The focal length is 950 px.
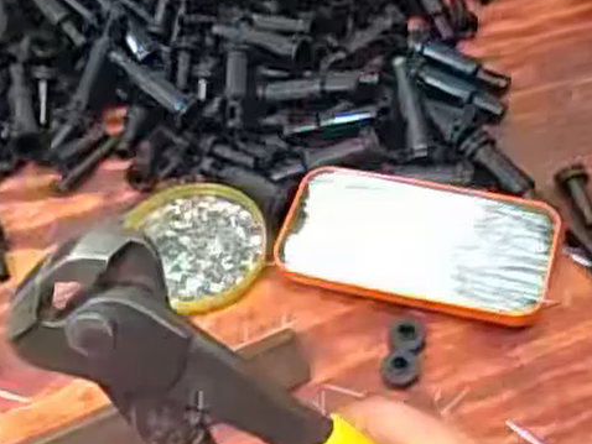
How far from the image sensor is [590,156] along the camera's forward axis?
21.66 inches

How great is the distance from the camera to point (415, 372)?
474 mm

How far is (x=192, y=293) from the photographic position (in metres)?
0.519

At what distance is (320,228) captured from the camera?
0.535 metres

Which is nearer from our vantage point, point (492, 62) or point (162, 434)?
point (162, 434)

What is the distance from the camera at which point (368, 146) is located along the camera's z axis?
558 millimetres

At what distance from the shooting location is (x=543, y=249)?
0.505 metres

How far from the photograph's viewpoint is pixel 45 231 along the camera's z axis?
0.566m

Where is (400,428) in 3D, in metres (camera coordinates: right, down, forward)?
(0.024, 0.047, 0.211)

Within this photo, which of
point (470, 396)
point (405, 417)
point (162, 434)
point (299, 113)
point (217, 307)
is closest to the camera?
point (162, 434)

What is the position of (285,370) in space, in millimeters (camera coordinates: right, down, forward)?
(-5, 76, 485)

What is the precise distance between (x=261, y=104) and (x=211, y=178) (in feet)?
0.194

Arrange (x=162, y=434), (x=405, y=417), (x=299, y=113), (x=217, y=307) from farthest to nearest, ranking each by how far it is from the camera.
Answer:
1. (x=299, y=113)
2. (x=217, y=307)
3. (x=405, y=417)
4. (x=162, y=434)

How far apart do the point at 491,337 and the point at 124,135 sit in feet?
0.858

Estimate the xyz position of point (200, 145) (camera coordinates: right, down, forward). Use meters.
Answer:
(-0.058, -0.047, 0.583)

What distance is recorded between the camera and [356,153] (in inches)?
21.91

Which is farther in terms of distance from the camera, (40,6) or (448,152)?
(40,6)

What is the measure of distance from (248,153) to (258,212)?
4.6 cm

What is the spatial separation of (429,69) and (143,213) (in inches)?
7.74

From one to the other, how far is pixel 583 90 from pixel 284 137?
0.627ft

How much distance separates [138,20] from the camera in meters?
0.642

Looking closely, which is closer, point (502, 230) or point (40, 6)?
point (502, 230)

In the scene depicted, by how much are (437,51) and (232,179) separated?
0.159 m
